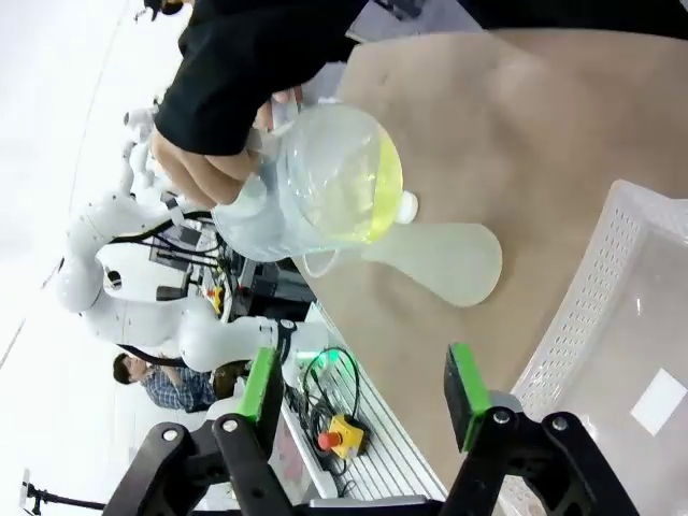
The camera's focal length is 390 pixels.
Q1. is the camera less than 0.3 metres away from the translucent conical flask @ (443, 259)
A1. No

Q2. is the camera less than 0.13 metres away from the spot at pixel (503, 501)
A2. No

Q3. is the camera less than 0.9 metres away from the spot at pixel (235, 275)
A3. No

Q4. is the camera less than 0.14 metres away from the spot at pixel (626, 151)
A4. No

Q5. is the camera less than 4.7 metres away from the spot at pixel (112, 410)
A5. Yes

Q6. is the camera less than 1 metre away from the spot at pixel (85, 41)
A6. No

